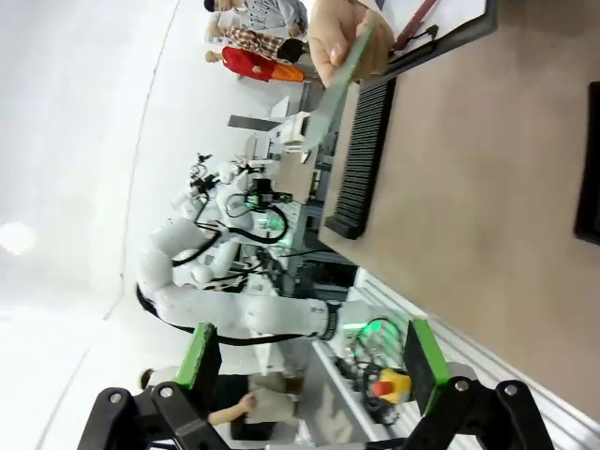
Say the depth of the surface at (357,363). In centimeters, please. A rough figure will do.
about 98 cm
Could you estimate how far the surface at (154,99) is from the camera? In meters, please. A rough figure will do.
about 4.48 m
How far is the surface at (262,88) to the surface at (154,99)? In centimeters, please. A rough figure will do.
about 167 cm
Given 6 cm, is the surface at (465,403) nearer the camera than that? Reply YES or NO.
NO
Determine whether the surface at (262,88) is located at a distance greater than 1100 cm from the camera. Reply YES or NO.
NO
